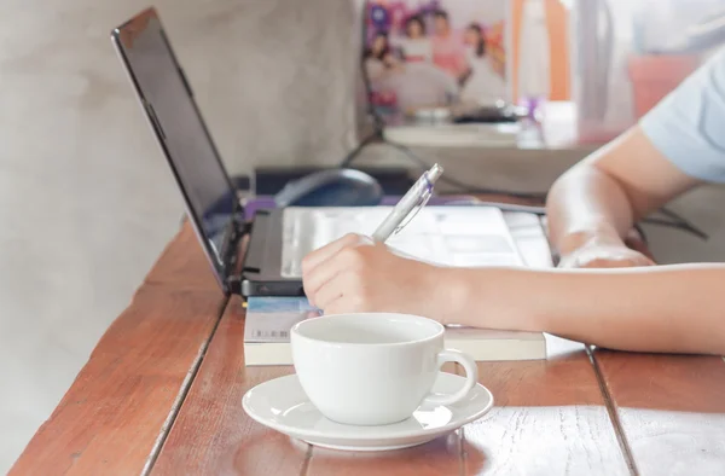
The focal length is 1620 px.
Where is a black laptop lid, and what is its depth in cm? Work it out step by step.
Pixel: (180, 134)
Endpoints: (134, 18), (226, 286)
Span in pixels = sqrt((226 - 134)**2 + (286 - 18)**2) = 283 px
True span ~ 24.1 cm
Distance = focal length * true span / span in pixels = 1620 * 24.1 / 283 = 138.0 cm
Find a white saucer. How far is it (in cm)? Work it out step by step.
Pixel: (334, 435)
Endpoints: (244, 408), (481, 416)
Span in pixels = sqrt((481 - 244)**2 + (416 - 408)**2) = 237 px
True span ~ 14.0 cm
Distance = focal length * true span / span in pixels = 1620 * 14.0 / 237 = 95.7 cm
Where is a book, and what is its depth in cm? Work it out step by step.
Pixel: (297, 309)
Endpoints: (244, 326), (544, 346)
Span in pixels = sqrt((544 - 244)**2 + (346 - 326)**2) = 301 px
True span ~ 20.5 cm
Distance = focal length * true span / span in pixels = 1620 * 20.5 / 301 = 110.3 cm
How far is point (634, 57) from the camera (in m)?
1.834
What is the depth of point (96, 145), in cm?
182.1
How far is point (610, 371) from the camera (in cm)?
107.8
